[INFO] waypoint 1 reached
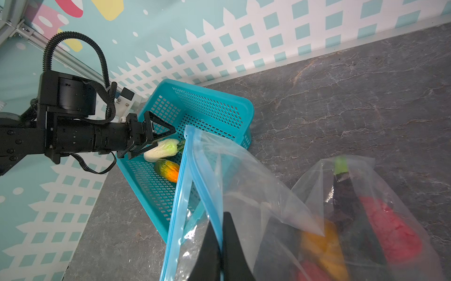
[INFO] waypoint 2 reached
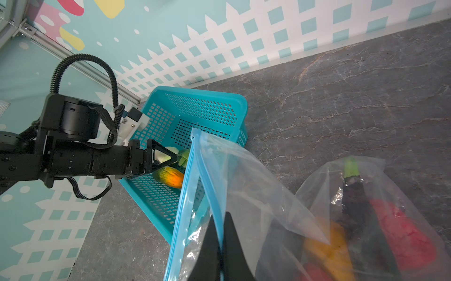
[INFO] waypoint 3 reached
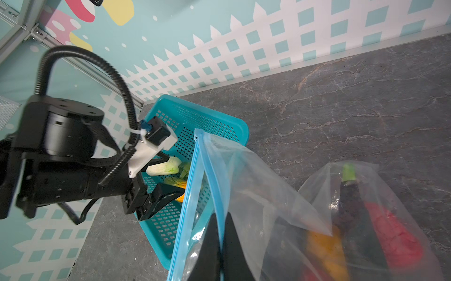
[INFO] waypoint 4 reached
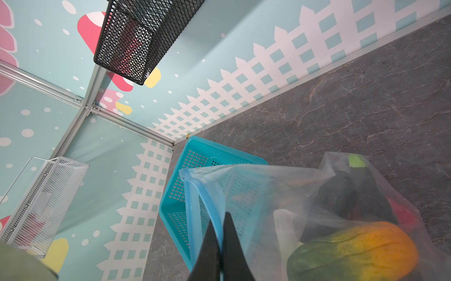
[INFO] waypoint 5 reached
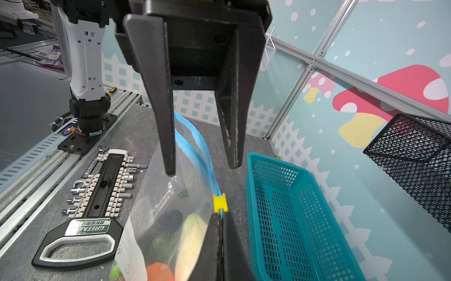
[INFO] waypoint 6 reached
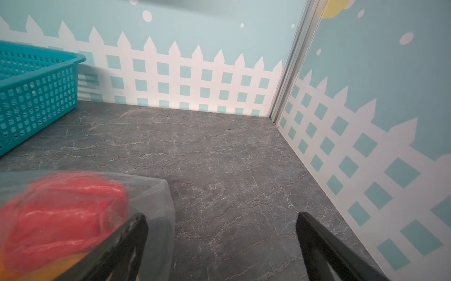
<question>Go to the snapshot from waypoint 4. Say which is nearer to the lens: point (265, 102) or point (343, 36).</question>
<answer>point (343, 36)</answer>
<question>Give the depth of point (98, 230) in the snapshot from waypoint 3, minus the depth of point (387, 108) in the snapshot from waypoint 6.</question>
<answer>30.3 cm</answer>
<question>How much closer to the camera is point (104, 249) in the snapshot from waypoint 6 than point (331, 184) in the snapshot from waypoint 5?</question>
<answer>45.7 cm</answer>
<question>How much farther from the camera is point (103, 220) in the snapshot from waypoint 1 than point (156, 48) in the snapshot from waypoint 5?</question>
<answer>44.9 cm</answer>
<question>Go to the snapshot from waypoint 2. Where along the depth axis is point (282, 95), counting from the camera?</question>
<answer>36.6 cm</answer>
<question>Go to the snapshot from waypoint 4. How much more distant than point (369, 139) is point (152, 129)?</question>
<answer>55.5 cm</answer>
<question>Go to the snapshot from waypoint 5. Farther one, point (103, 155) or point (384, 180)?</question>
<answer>point (103, 155)</answer>
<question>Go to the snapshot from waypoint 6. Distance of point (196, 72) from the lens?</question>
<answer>44.9 cm</answer>
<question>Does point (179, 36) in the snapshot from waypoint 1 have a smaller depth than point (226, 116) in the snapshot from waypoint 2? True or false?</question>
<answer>false</answer>
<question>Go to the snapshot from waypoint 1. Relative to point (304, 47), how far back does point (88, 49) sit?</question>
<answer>15.9 cm</answer>
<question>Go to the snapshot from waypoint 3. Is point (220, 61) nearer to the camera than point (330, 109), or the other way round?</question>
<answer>point (330, 109)</answer>
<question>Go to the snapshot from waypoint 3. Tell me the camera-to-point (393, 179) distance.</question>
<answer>23.6 cm</answer>
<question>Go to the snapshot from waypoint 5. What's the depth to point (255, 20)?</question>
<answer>10.2 cm</answer>
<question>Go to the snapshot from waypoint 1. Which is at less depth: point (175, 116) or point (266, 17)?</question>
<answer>point (266, 17)</answer>
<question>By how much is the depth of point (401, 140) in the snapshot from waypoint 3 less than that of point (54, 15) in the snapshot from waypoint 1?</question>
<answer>22.0 cm</answer>
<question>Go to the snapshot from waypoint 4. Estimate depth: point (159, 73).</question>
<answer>53.1 cm</answer>
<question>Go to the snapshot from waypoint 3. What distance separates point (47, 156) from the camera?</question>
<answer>17.9 cm</answer>
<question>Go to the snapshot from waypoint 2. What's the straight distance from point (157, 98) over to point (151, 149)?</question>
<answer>19.8 cm</answer>
